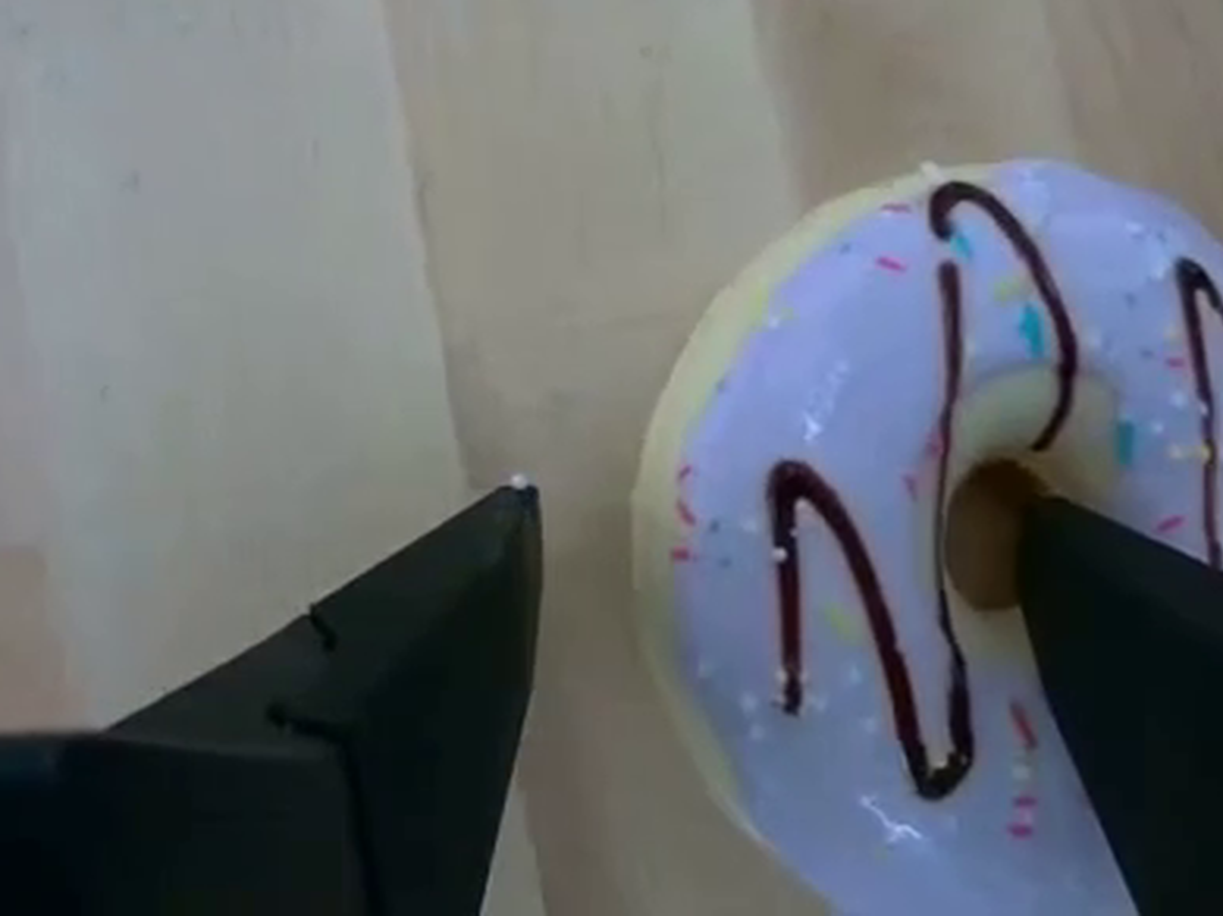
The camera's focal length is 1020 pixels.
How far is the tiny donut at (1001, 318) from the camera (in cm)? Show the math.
Real size ~ 7.6 cm
Opposite edges: (751, 834), (1201, 231)
Size in the image = sqrt((1201 - 751)**2 + (834 - 231)**2) = 752 px
Distance from the camera = focal length * real size / size in the image = 1020 * 7.6 / 752 = 10.3 cm
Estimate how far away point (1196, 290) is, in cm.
10.3
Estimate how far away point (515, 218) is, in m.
0.12
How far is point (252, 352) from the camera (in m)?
0.11
